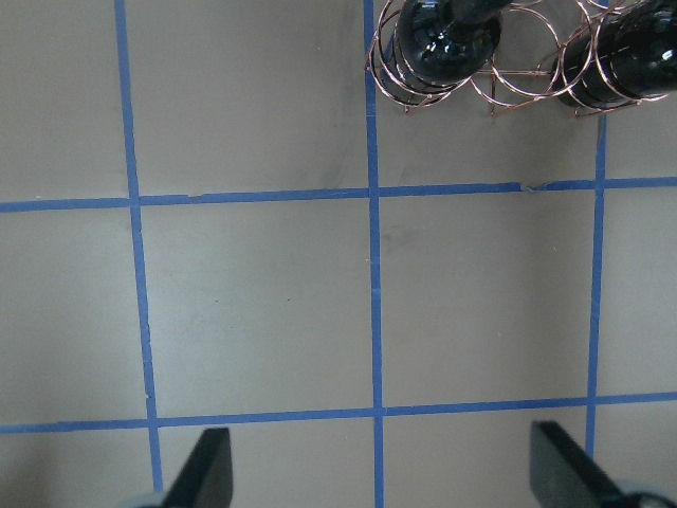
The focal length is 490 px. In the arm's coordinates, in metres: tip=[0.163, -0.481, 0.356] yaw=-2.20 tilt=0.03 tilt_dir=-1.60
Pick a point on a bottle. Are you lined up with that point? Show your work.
Bottle: at (638, 39)
Going straight down, the gripper lands at: (345, 283)
Error right in the picture ≈ 0.212 m
Error up in the picture ≈ 0.196 m
Picture right, in the arm's axes = (cos(yaw), sin(yaw)) = (cos(-2.20), sin(-2.20)) = (-0.589, -0.808)
Picture up, in the arm's axes = (-sin(yaw), cos(yaw)) = (0.808, -0.589)
Move = error right × picture right + error up × picture up = 0.212 × (-0.589, -0.808) + 0.196 × (0.808, -0.589) = (0.034, -0.287) m
New position = tip + move = (0.163, -0.481) + (0.034, -0.287) = (0.197, -0.768) m
Distance to move = √(0.034² + (-0.287)²) = 0.289 m
Lined up (within 0.02 m)? 0.289 ≥ 0.02, so no
